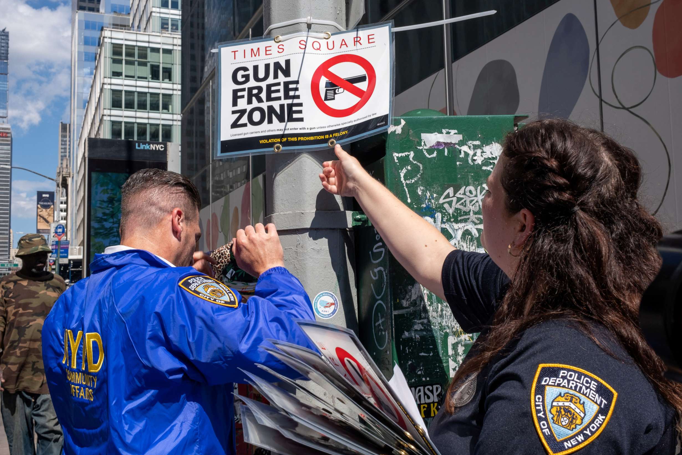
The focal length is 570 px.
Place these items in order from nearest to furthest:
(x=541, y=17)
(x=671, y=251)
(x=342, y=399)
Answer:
(x=671, y=251) → (x=342, y=399) → (x=541, y=17)

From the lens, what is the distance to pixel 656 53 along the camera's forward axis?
490 cm

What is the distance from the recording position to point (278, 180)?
2.52 meters

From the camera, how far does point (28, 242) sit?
5.49 m

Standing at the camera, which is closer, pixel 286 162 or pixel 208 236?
pixel 286 162

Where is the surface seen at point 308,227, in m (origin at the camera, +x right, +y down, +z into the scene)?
(-0.14, 0.00, 2.43)

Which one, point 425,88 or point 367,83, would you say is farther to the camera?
point 425,88

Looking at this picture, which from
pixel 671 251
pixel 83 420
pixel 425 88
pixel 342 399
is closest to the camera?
pixel 671 251

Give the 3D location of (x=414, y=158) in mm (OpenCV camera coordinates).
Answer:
(316, -294, 2432)

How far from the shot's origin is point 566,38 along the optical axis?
5.68m

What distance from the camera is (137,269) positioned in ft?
6.18

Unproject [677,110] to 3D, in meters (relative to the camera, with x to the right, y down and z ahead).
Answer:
(2.80, -0.97, 4.76)

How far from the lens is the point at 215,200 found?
15.4 metres

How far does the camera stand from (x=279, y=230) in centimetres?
250

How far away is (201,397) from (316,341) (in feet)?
2.69

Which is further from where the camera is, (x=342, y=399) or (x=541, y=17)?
(x=541, y=17)

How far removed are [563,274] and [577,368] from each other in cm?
22

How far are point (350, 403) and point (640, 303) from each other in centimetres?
58

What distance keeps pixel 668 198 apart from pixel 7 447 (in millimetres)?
7505

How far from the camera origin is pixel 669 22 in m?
4.79

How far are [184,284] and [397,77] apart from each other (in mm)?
6529

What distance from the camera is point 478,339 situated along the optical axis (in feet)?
4.22

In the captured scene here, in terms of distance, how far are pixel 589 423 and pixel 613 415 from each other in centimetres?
4
